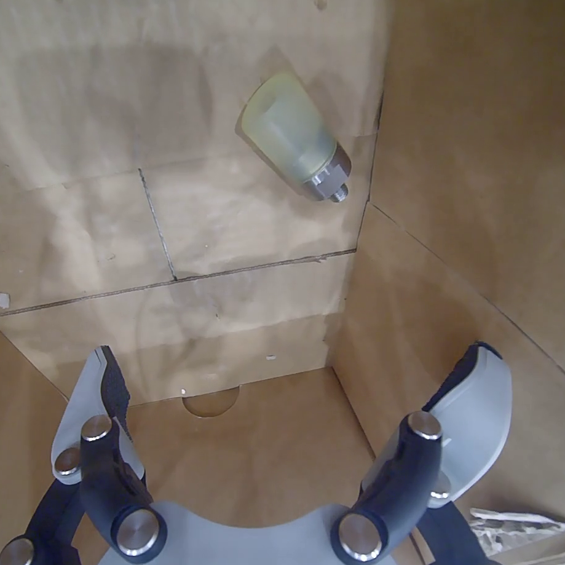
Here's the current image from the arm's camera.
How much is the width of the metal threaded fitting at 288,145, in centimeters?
2.9cm or so.
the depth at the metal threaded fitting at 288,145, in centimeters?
I'd estimate 12.8cm.
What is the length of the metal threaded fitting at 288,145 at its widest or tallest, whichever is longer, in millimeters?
I'd say 64mm.
